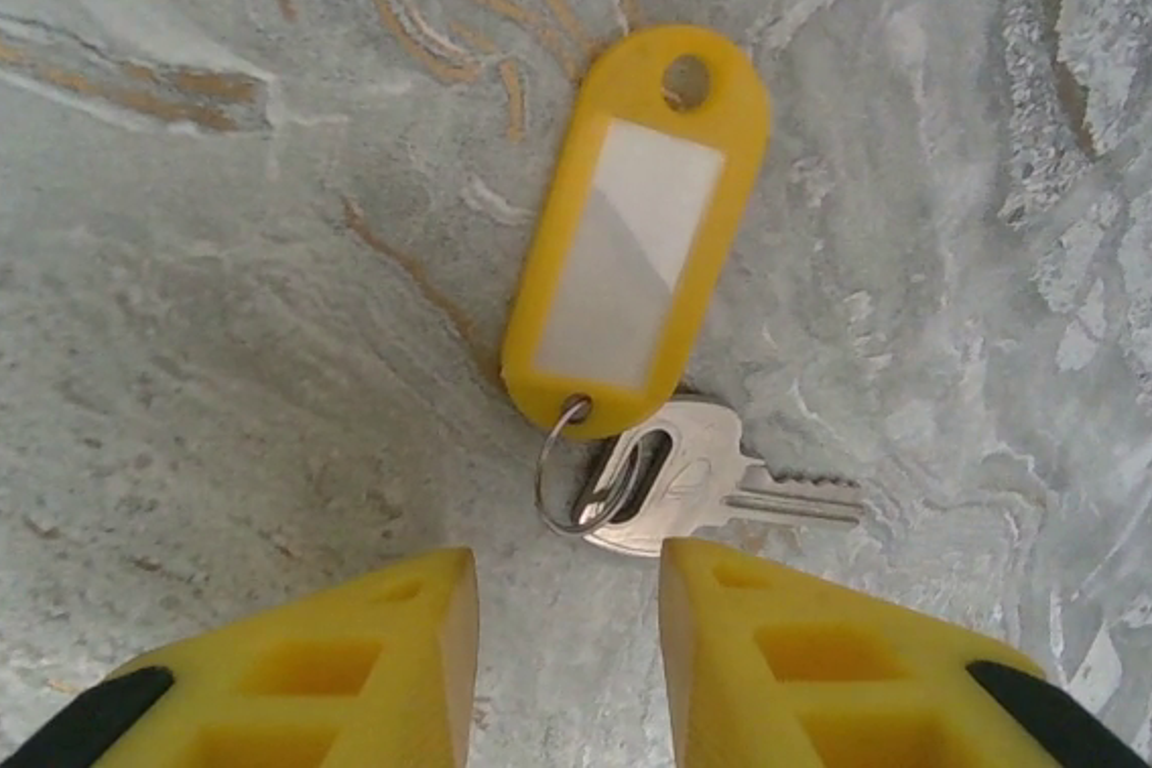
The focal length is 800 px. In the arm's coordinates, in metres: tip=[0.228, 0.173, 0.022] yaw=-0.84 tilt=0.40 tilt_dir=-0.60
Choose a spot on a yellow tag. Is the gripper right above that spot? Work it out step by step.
Yellow tag: pixel (665, 147)
Where the gripper would land: (535, 526)
Gap right in the image ≈ 0.016 m
Gap up in the image ≈ 0.049 m
Image right, in the arm's axes = (cos(yaw), sin(yaw)) = (cos(-0.84), sin(-0.84)) = (0.667, -0.745)
Image up, in the arm's axes = (-sin(yaw), cos(yaw)) = (0.745, 0.667)
Move = gap right × image right + gap up × image up = 0.016 × (0.667, -0.745) + 0.049 × (0.745, 0.667) = (0.047, 0.021) m
New position = tip + move = (0.228, 0.173) + (0.047, 0.021) = (0.275, 0.194) m
Distance to move = √(0.047² + 0.021²) = 0.051 m
Lined up (within 0.02 m)? 0.051 ≥ 0.02, so no
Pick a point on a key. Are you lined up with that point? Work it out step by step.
Key: pixel (701, 482)
Where the gripper would land: (535, 526)
Gap right in the image ≈ 0.024 m
Gap up in the image ≈ 0.001 m
Image right, in the arm's axes = (cos(yaw), sin(yaw)) = (cos(-0.84), sin(-0.84)) = (0.667, -0.745)
Image up, in the arm's axes = (-sin(yaw), cos(yaw)) = (0.745, 0.667)
Move = gap right × image right + gap up × image up = 0.024 × (0.667, -0.745) + 0.001 × (0.745, 0.667) = (0.017, -0.017) m
New position = tip + move = (0.228, 0.173) + (0.017, -0.017) = (0.245, 0.156) m
Distance to move = √(0.017² + (-0.017)²) = 0.024 m
Lined up (within 0.02 m)? 0.024 ≥ 0.02, so no
